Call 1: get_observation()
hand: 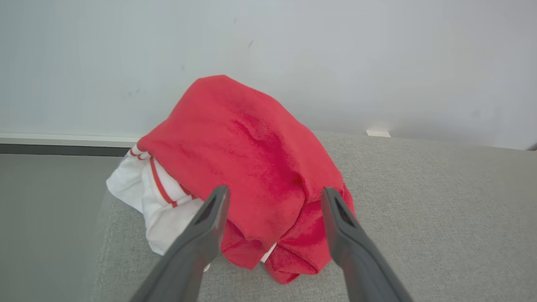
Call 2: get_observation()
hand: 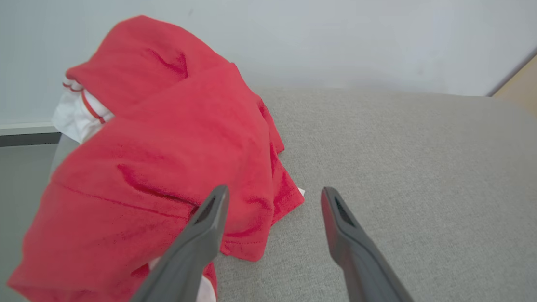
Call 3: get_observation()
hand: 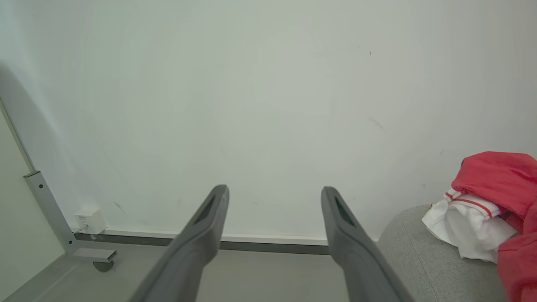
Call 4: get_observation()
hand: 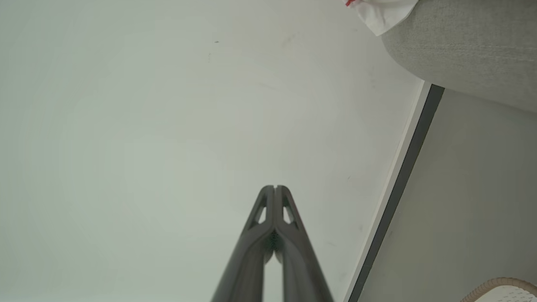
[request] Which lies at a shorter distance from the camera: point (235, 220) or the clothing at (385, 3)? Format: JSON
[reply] {"answer": "clothing at (385, 3)"}
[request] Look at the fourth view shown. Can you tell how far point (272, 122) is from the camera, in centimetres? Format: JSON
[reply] {"answer_cm": 64.8}
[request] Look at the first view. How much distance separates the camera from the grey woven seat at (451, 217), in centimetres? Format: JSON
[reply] {"answer_cm": 25.3}
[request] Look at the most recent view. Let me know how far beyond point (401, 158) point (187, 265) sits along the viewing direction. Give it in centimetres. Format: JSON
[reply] {"answer_cm": 14.5}
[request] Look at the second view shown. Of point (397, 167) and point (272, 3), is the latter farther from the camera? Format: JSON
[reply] {"answer": true}
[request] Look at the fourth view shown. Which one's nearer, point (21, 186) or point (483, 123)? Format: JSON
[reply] {"answer": "point (483, 123)"}
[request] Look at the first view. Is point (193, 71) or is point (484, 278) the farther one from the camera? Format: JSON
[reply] {"answer": "point (193, 71)"}
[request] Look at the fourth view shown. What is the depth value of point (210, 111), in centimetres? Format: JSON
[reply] {"answer_cm": 63.5}
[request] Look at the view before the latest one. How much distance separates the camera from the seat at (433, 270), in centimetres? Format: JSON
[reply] {"answer_cm": 28.0}
